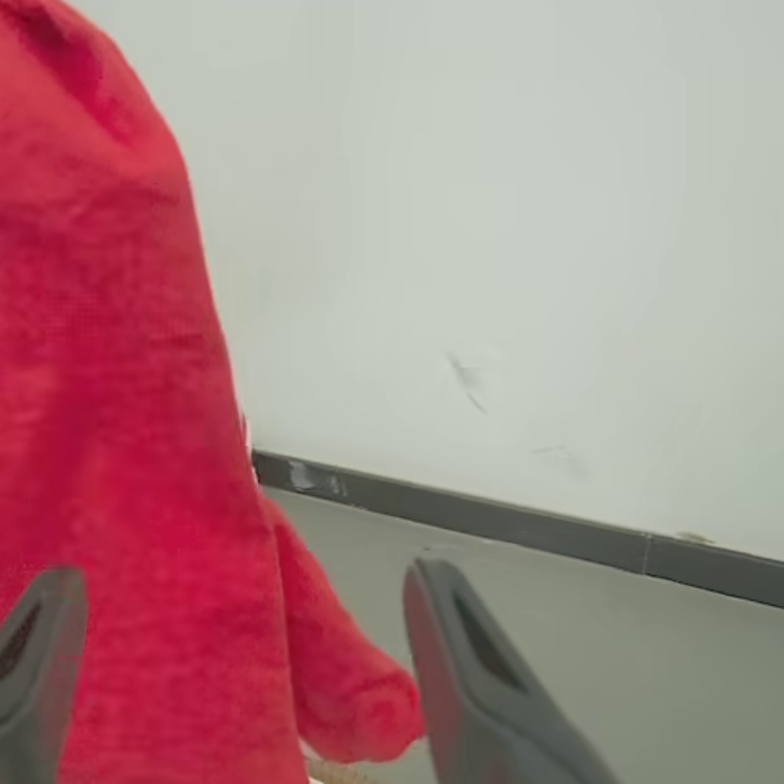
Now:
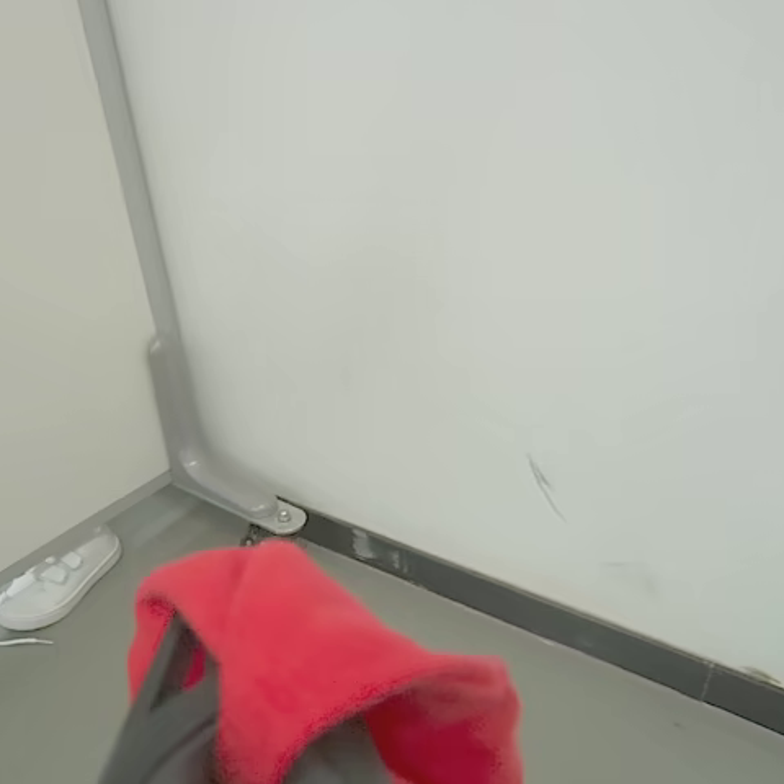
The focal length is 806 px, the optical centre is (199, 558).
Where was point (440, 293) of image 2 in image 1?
[341, 198]
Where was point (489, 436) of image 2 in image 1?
[407, 340]
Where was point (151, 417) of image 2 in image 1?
hidden
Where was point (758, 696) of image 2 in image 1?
[695, 560]
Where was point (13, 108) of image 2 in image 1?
out of view
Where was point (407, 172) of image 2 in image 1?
[293, 75]
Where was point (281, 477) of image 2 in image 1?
hidden
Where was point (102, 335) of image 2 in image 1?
hidden
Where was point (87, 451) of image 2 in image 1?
hidden
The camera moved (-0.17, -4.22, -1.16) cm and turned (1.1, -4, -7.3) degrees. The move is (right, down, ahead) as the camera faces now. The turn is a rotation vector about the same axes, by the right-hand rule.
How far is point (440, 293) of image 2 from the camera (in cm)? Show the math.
Same point in image 1: (341, 198)
Lens distortion: small
Without the rotation = (341, 198) rotated by (-1.1, 4, 7.3) degrees = (443, 235)
Parallax in y = 235 - 293 = -58 px
Pixels from centre = 235 - 558 = -323 px
Depth = (focal length * move down - pixels from centre * move ahead) / parallax = (806 * (-4.22) - (-323) * (-1.16)) / (-58) = (-3401.32 - 374.68) / (-58) = -3776 / (-58) = 65.1 cm
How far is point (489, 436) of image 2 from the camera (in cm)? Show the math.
Same point in image 1: (407, 340)
Lens distortion: small
Without the rotation = (407, 340) rotated by (-1.1, 4, 7.3) degrees = (493, 384)
Parallax in y = 384 - 436 = -52 px
Pixels from centre = 384 - 558 = -174 px
Depth = (focal length * move down - pixels from centre * move ahead) / parallax = (806 * (-4.22) - (-174) * (-1.16)) / (-52) = (-3401.32 - 201.84) / (-52) = -3603.16 / (-52) = 69.3 cm
